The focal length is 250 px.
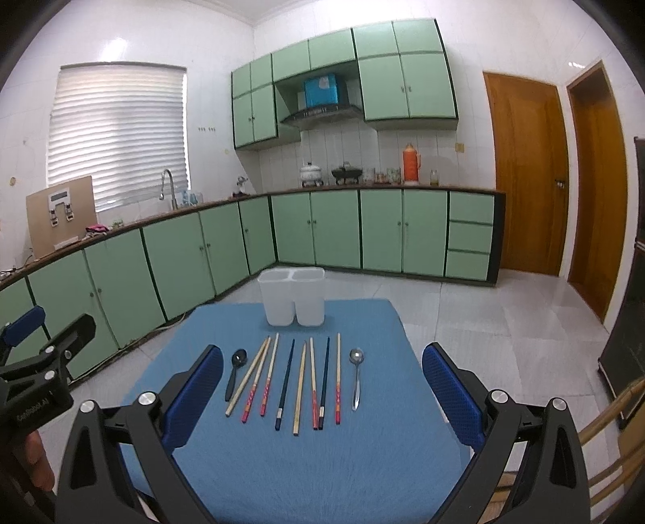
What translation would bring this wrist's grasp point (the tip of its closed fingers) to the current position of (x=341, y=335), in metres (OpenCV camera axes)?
(0.040, 0.099, 0.409)

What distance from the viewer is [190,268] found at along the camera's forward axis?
5.431 ft

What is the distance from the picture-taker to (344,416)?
332mm

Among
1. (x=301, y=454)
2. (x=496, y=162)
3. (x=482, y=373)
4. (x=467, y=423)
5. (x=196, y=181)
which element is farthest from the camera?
(x=196, y=181)

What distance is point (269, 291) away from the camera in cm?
55.3

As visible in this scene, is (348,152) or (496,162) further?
(348,152)

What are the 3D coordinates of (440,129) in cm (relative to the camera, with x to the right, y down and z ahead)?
(112.5, -137.8, 186.6)

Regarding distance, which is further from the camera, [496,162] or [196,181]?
[196,181]

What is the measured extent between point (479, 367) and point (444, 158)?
1911 mm

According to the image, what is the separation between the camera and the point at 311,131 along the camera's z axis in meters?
2.483

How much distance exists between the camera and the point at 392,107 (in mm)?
1640

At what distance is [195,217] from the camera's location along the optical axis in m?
1.637

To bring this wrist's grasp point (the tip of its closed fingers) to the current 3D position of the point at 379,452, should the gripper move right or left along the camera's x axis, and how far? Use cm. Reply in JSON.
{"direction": "right", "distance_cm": 7.6}

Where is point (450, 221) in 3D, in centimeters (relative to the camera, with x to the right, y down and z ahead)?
(98.6, -41.2, 170.5)

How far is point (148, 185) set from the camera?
1674 mm

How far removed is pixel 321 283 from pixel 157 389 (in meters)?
0.424

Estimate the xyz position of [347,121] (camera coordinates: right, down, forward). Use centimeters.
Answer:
(26.8, -163.0, 226.5)

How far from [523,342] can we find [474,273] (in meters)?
0.808

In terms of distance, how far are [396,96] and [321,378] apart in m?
2.108

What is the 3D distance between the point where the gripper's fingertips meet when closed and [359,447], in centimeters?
25.1

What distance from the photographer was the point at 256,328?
587 millimetres

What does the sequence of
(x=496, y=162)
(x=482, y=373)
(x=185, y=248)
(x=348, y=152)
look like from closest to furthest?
1. (x=482, y=373)
2. (x=185, y=248)
3. (x=496, y=162)
4. (x=348, y=152)

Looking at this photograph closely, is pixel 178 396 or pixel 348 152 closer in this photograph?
pixel 178 396

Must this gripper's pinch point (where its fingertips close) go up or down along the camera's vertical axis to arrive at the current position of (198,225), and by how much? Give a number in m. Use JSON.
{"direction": "up", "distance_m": 0.400}

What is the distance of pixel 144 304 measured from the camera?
4.378ft

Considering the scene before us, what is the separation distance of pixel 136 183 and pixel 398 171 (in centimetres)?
222.3

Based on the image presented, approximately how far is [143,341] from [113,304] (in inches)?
13.82
